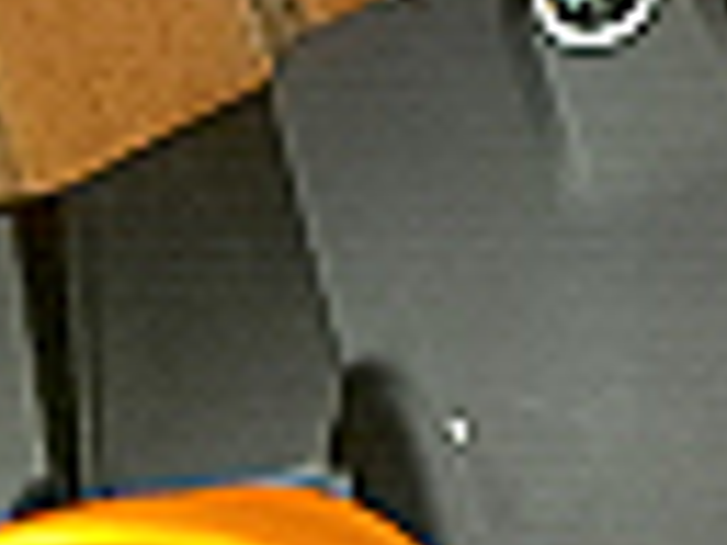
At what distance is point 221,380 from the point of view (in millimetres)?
543

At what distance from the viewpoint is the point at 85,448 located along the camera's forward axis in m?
0.581

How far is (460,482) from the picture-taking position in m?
0.468

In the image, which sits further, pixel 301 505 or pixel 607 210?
pixel 607 210

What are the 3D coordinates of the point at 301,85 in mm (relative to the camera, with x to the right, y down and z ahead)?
(-32, -96, 532)

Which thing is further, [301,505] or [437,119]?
[437,119]

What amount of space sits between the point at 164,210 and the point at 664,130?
0.932ft

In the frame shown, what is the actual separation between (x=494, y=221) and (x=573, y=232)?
3.7 centimetres

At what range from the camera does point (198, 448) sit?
0.541 metres

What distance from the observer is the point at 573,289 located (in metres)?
0.460

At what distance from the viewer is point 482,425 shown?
468 millimetres

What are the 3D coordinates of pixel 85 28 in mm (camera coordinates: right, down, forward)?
(-252, -221, 935)

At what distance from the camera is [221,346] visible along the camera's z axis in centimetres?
54.8

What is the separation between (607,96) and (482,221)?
0.079 meters

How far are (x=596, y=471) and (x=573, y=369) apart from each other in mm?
46

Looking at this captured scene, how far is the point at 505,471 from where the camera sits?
0.461m

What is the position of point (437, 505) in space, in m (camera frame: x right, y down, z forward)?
(0.034, 0.108, 0.470)

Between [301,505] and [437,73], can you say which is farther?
[437,73]

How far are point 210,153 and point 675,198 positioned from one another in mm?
263

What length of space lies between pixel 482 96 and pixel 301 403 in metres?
0.175

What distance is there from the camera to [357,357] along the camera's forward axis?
0.496 meters

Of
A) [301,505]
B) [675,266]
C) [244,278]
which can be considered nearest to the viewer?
[301,505]

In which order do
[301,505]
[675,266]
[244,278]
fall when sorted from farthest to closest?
[244,278] > [675,266] > [301,505]
